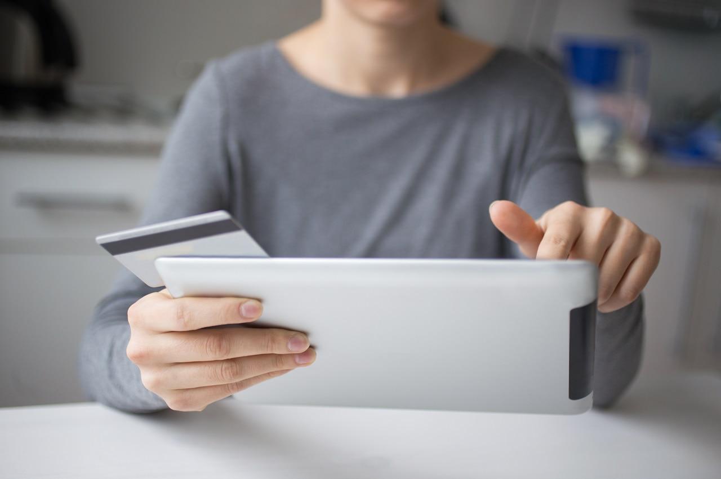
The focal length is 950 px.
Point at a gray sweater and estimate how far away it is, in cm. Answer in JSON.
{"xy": [361, 182], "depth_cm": 86.6}
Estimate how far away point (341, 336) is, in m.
0.523
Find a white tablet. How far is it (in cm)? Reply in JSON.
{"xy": [418, 329], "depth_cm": 51.4}
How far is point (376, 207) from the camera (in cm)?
86.9
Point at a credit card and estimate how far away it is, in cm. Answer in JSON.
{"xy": [179, 243], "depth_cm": 50.6}
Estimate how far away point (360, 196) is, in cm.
86.6
